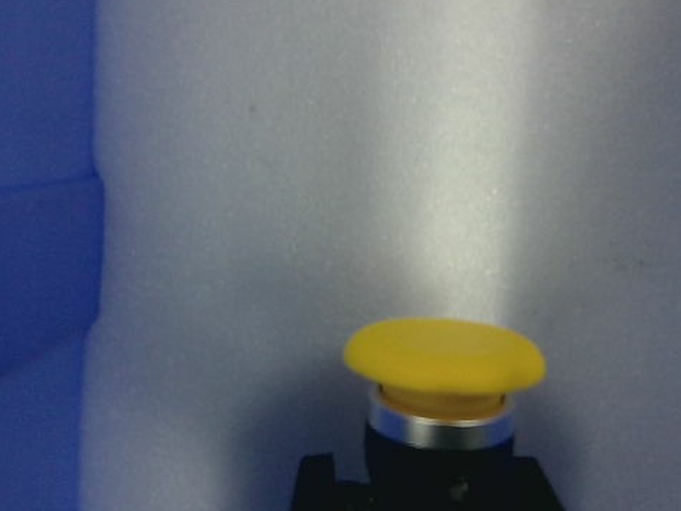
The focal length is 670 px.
The estimated distance from the surface at (x=455, y=173) to the surface at (x=282, y=303) is 0.05m.
The surface at (x=431, y=133) lies at roughly 0.15m from the camera.
Measured from the camera, the surface at (x=455, y=173) is 0.15m away.
The real-world distance between the surface at (x=431, y=133) and the surface at (x=422, y=346) is approximately 0.05m.
From the viewpoint of this photo, the surface at (x=282, y=303) is 0.16m away.
The direct distance between the surface at (x=422, y=179) and the surface at (x=380, y=107) works out to 0.02m.
The estimated depth of the surface at (x=422, y=346) from the camera is 0.14m.
